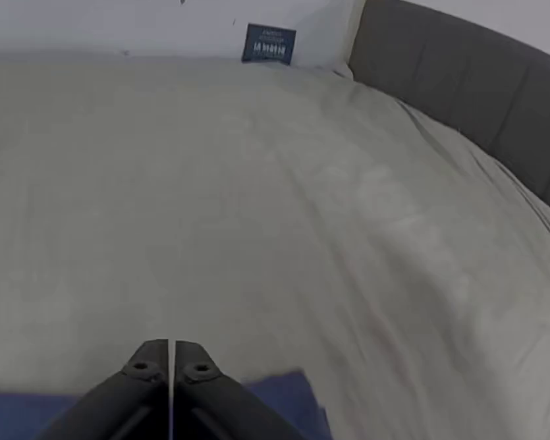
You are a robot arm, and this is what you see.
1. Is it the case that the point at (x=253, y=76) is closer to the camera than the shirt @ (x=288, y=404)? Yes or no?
no
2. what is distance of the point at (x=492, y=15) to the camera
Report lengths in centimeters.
145.1 centimeters
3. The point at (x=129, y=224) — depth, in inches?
14.5 inches
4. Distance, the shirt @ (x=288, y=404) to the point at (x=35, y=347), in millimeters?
198 millimeters
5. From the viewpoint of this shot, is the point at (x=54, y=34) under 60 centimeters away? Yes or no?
no
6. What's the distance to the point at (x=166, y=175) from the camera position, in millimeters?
456 millimeters
